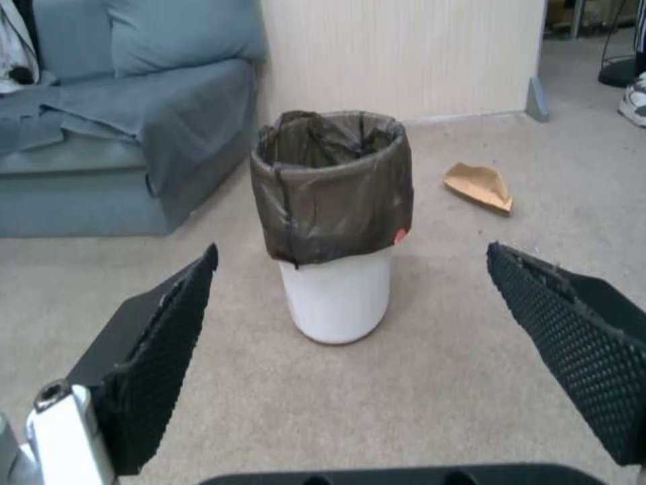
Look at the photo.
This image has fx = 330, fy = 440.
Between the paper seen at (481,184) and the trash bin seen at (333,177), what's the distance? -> About 62.4 cm apart.
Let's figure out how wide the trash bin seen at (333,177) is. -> 24.8 cm wide.
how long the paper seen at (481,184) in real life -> 19.1 cm end to end.
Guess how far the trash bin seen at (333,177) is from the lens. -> Approximately 47.0 cm.
